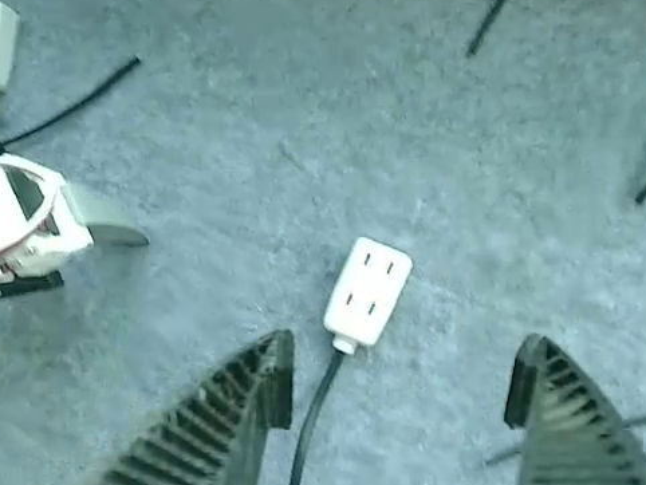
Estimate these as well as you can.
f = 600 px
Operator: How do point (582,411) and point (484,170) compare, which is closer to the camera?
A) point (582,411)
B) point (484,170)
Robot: A)
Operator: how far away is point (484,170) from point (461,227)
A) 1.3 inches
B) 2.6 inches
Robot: A)
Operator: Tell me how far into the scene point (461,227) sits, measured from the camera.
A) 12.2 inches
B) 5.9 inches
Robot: A)
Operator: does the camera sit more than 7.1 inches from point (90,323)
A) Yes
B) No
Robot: A)
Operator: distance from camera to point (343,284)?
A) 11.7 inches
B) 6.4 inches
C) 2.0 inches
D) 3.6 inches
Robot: A)
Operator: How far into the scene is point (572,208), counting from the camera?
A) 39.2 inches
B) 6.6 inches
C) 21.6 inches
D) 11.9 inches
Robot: D)
